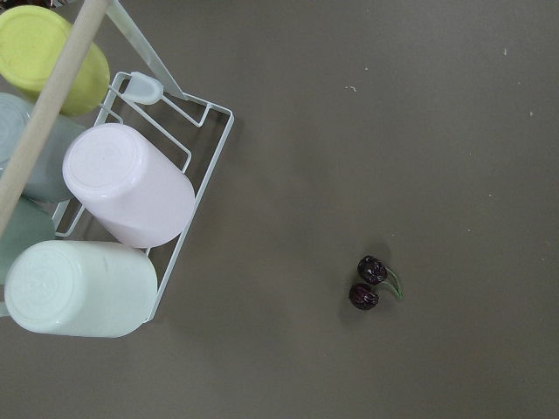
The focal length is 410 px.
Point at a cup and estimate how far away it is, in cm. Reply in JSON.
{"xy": [123, 179], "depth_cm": 25.3}
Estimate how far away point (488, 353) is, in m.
0.383
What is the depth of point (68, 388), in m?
0.391
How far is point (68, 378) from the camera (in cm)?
39.2
